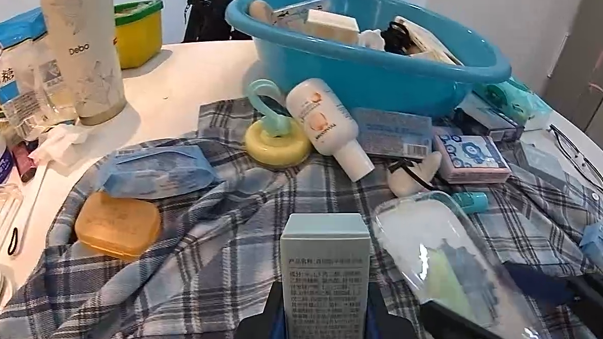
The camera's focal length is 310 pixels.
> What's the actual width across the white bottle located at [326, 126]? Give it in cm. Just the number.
4
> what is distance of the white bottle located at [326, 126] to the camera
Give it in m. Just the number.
0.23
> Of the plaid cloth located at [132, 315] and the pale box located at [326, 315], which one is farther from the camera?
plaid cloth
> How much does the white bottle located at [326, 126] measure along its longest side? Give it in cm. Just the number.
9
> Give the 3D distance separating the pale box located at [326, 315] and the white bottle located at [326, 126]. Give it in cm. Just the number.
16
